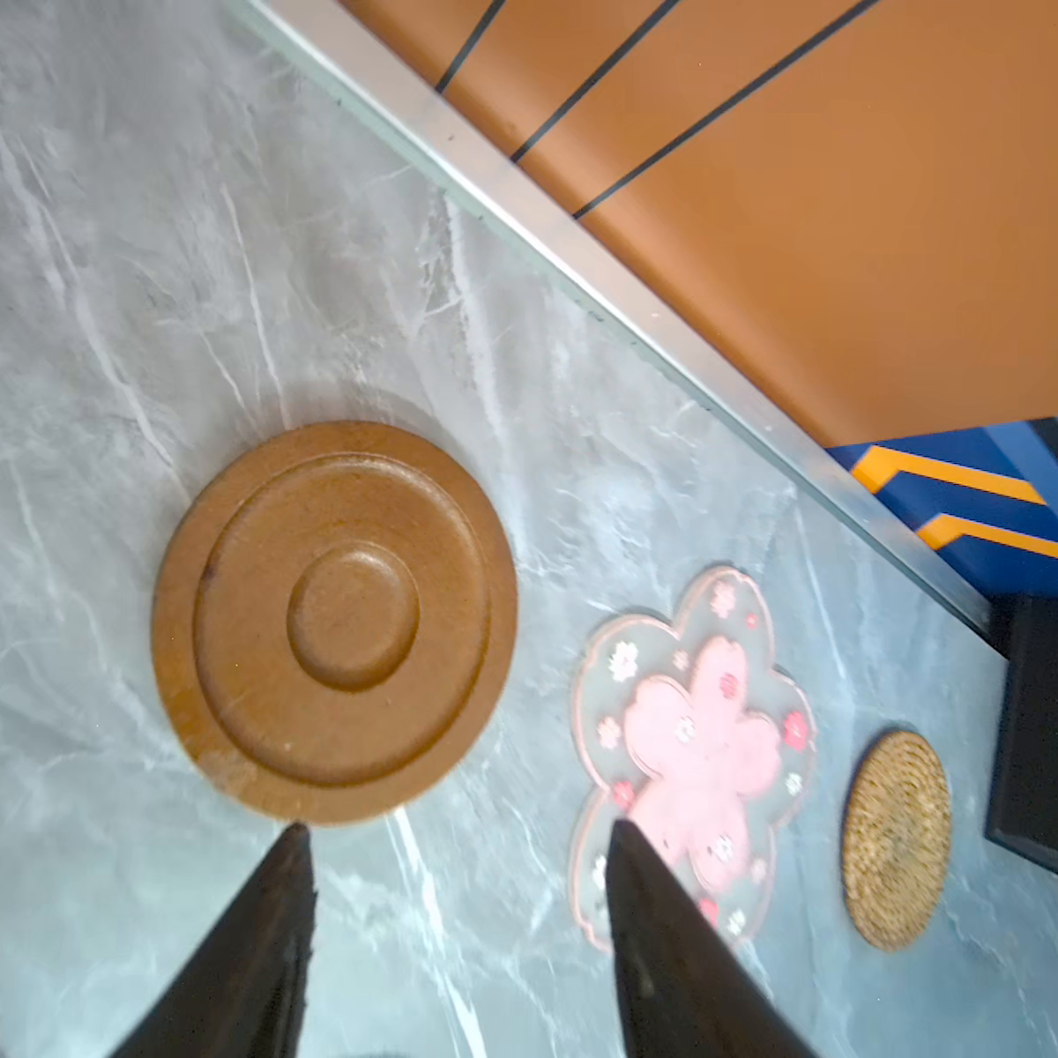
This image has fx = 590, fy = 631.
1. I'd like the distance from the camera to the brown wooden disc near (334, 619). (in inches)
7in.
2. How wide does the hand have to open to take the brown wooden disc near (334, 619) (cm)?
11cm.
